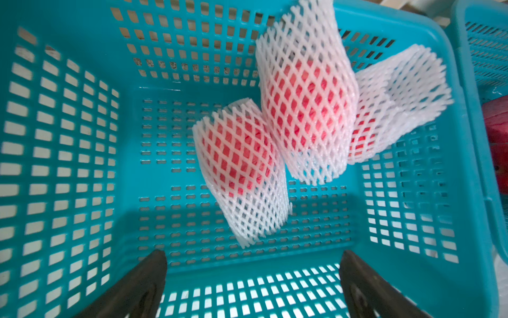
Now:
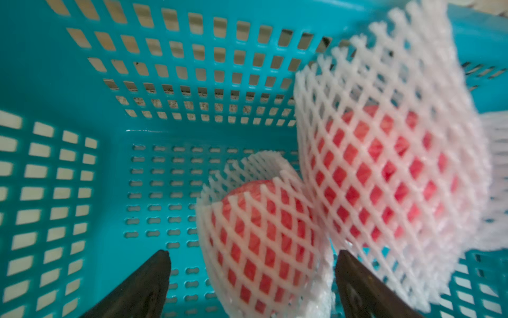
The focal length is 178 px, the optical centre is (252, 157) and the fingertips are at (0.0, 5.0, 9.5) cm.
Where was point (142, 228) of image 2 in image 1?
[153, 157]
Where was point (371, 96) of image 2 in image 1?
[292, 50]
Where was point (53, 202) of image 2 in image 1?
[97, 126]
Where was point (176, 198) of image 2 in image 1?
[177, 138]
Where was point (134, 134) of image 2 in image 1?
[144, 91]
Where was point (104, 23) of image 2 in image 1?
[133, 4]
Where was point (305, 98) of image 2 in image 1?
[261, 56]
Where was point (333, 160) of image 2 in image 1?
[279, 98]
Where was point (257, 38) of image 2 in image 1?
[228, 15]
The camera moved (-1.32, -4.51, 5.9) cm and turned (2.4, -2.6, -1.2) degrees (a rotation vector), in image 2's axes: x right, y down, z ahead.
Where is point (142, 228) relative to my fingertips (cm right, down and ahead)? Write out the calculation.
Same point in image 1: (153, 157)
Lens distortion: small, but non-square pixels can throw off triangulation
Depth ≈ 13.7 cm
Right of the camera ≈ -8.5 cm
Down from the camera ≈ 5.1 cm
Offset = (right, down, depth) - fingertips = (-8.5, 5.1, 13.7) - (0.0, 5.0, 9.5) = (-8.5, 0.1, 4.2) cm
Is that point where the fingertips would close? no
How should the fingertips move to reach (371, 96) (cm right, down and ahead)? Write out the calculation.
Same point in image 1: (292, 50)
Lens distortion: small
Without the rotation = (292, 50) rotated by (-2.4, 2.6, 1.2) degrees = (302, 60)
Disparity in x = 302 - 371 = -69 px
Pixels from centre = 302 - 252 = 50 px
Depth = (focal length × move right - pixels from centre × move ahead) / disparity = (178 × (-1.32) - 50 × 5.9) / (-69) = (-234.96 - 295) / (-69) = -529.96 / (-69) = 7.7 cm
Right of the camera = (x - centre x) × depth / focal length = (371 - 252) × 7.7 / 178 = 5.1 cm
Down from the camera = (y - centre y) × depth / focal length = (96 - 157) × 7.7 / 178 = -2.6 cm
Offset = (right, down, depth) - fingertips = (5.1, -2.6, 7.7) - (0.0, 5.0, 9.5) = (5.1, -7.6, -1.8) cm
Is that point where the fingertips would close? no
